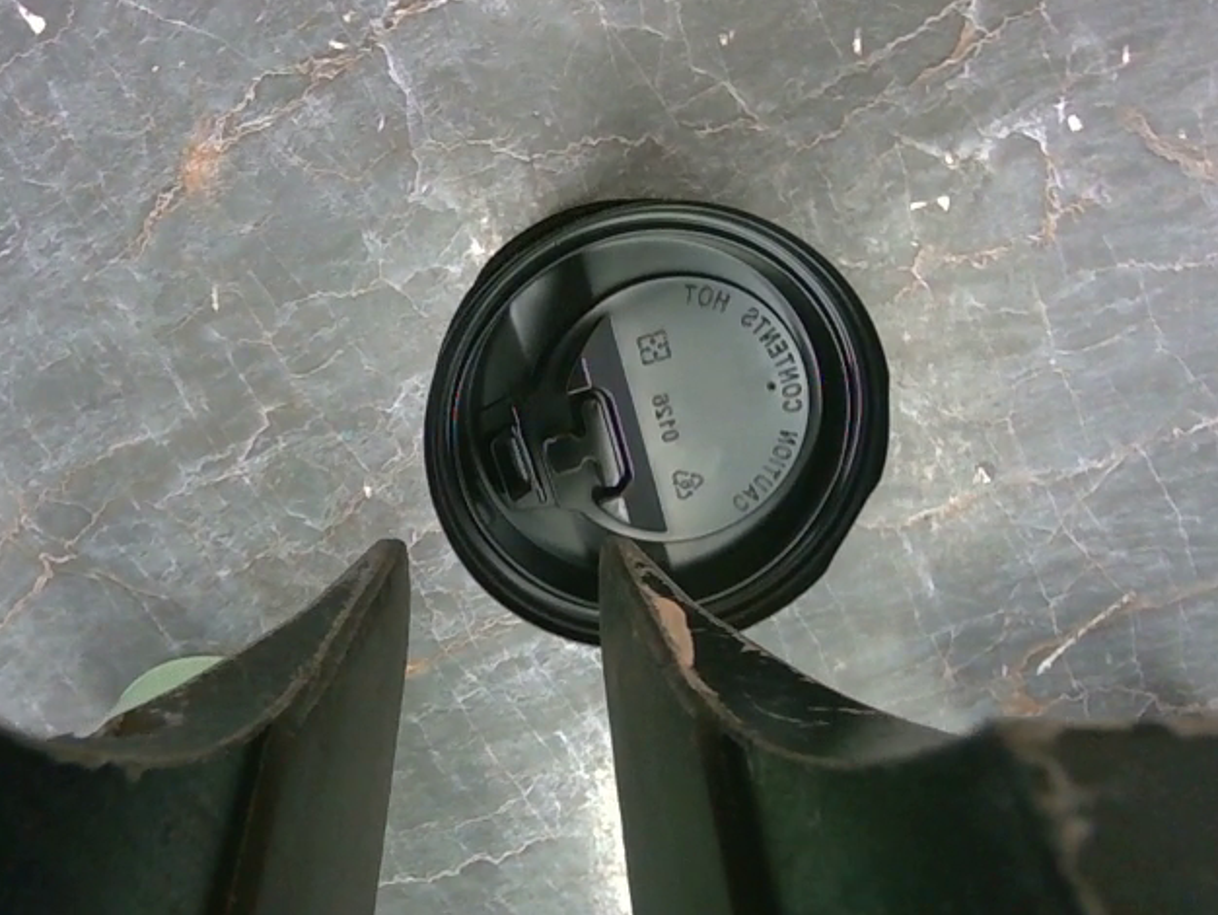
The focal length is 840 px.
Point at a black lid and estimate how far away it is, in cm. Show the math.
Location: (660, 384)
Edges: (429, 421), (886, 421)
Span in pixels = 886 - 429 = 457 px
True span ≈ 9.3 cm
Depth = focal length × true span / span in pixels = 840 × 9.3 / 457 = 17.1 cm
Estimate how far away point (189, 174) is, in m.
0.23
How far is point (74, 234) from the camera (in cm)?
24.6
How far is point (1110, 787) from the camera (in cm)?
3.2
